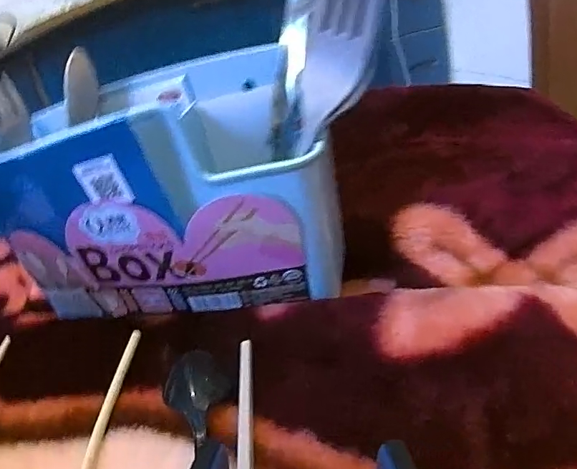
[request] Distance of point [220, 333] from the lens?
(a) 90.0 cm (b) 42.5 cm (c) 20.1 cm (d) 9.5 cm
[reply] (c) 20.1 cm
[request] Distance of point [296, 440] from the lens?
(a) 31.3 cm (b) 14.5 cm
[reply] (b) 14.5 cm
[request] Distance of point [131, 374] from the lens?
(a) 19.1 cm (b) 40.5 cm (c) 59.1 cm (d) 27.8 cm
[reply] (a) 19.1 cm
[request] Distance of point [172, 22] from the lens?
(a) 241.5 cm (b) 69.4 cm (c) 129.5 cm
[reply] (b) 69.4 cm
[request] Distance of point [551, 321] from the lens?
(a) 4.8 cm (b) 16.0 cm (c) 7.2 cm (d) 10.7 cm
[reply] (b) 16.0 cm
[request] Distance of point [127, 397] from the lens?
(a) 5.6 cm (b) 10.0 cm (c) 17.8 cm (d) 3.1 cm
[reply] (c) 17.8 cm
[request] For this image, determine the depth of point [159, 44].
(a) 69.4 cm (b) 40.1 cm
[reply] (a) 69.4 cm
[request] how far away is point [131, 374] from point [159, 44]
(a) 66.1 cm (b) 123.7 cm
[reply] (a) 66.1 cm
